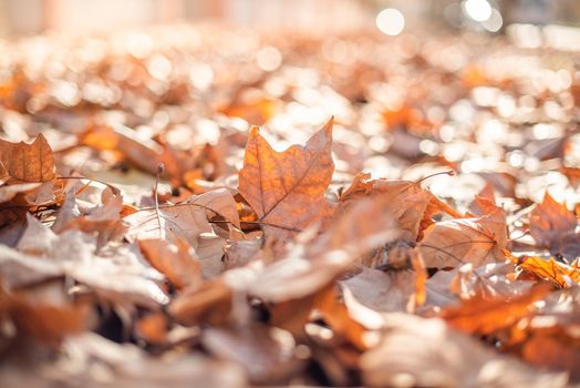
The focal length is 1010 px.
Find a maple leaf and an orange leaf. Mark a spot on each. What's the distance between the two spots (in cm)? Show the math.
Maple leaf: pixel (399, 202), depth ≈ 85.9 cm
Orange leaf: pixel (288, 182), depth ≈ 86.5 cm
Difference in the image plane ≈ 9.6 cm
Depth difference = 86.5 - 85.9 = 0.6 cm
Distance = √(difference in the image plane² + depth difference²) = √(9.6² + 0.6²) = 9.6 cm
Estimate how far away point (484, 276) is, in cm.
78.9
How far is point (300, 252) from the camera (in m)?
0.679
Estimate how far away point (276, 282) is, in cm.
66.0
